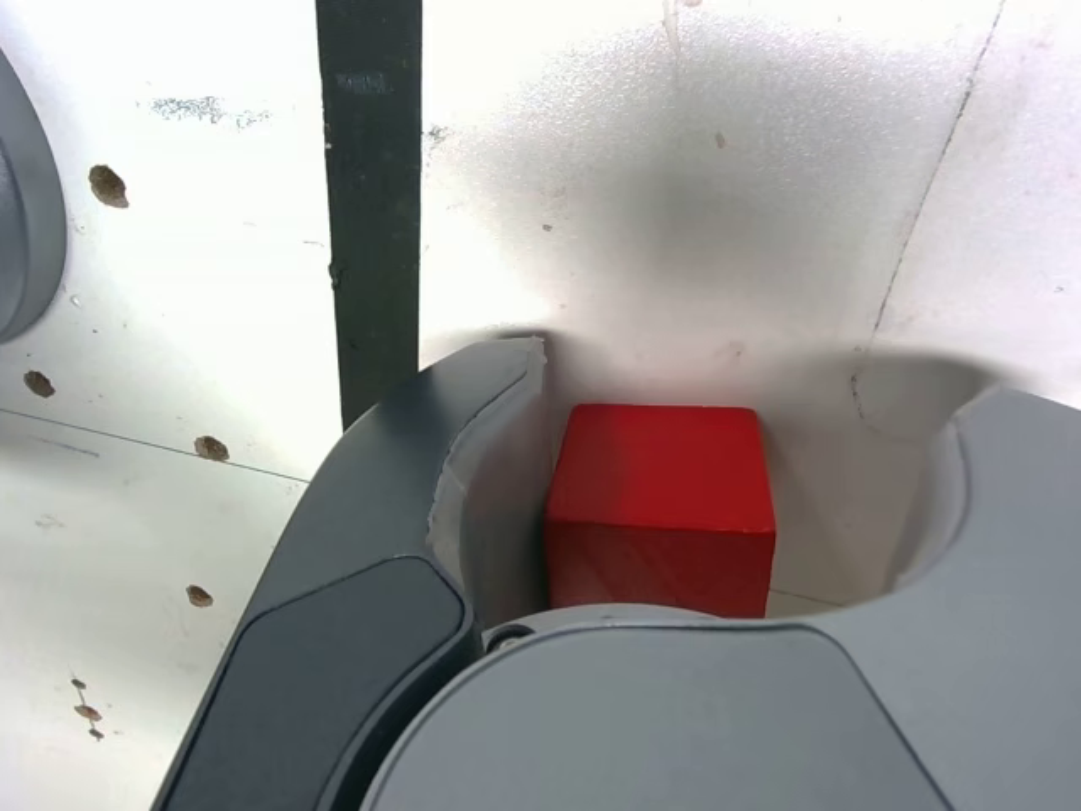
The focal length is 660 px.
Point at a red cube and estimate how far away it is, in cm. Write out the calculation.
Position in the image: (659, 514)
Opposite edges: (547, 502), (773, 514)
Apparent size = √((773 − 547)² + (514 − 502)²) = 226 px
Real size ≈ 4.0 cm
Depth = focal length × real size / apparent size = 660 × 4.0 / 226 = 11.7 cm
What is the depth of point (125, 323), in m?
0.163
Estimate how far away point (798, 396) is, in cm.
13.8
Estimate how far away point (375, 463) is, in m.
0.091
